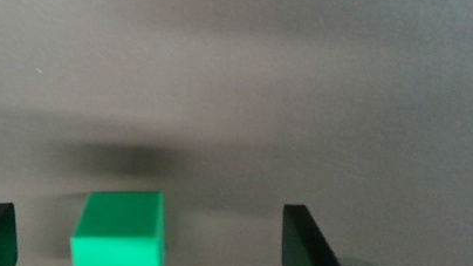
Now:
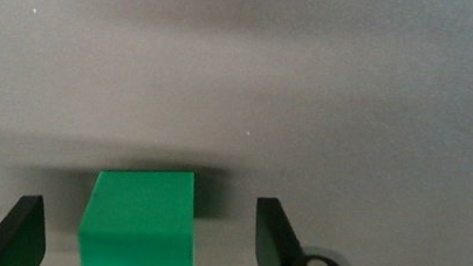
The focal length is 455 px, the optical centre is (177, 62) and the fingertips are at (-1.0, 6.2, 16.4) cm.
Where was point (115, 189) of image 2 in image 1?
[101, 208]
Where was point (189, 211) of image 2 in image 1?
[157, 226]
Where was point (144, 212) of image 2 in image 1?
[123, 226]
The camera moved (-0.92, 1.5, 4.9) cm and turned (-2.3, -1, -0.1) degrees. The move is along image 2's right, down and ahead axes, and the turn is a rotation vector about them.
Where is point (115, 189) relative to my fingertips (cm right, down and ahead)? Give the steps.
Same point in image 1: (101, 208)
Lens distortion: small
With the camera's turn undone = (101, 208) rotated by (2.3, 1, 0.1) degrees = (110, 188)
Disparity in x = 110 − 115 = -5 px, too small to triangulate
Depth ≈ 15.7 cm
Right of the camera = (x − centre x) × depth / focal length = (115 − 177) × 15.7 / 455 = -2.1 cm
Down from the camera = (y − centre y) × depth / focal length = (189 − 62) × 15.7 / 455 = 4.4 cm
Offset = (right, down, depth) − fingertips = (-2.1, 4.4, 15.7) − (-1.0, 6.2, 16.4) = (-1.1, -1.8, -0.7) cm
Is that point where the fingertips would close? no
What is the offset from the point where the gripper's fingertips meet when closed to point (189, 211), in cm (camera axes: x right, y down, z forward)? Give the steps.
Same point in image 1: (157, 226)
Lens distortion: small
With the camera's turn undone = (157, 226) rotated by (2.3, 1, 0.1) degrees = (165, 206)
Disparity in x = 165 − 189 = -24 px
Pixels from centre = 165 − 177 = -12 px
Depth = (focal length × move right − pixels from centre × move ahead) / disparity = (455 × (-0.92) − (-12) × 4.9) / (-24) = (-418.6 − (-58.8)) / (-24) = -359.8 / (-24) = 15.0 cm
Right of the camera = (x − centre x) × depth / focal length = (189 − 177) × 15.0 / 455 = 0.4 cm
Down from the camera = (y − centre y) × depth / focal length = (211 − 62) × 15.0 / 455 = 4.9 cm
Offset = (right, down, depth) − fingertips = (0.4, 4.9, 15.0) − (-1.0, 6.2, 16.4) = (1.4, -1.3, -1.4) cm
Is that point where the fingertips would close? maybe
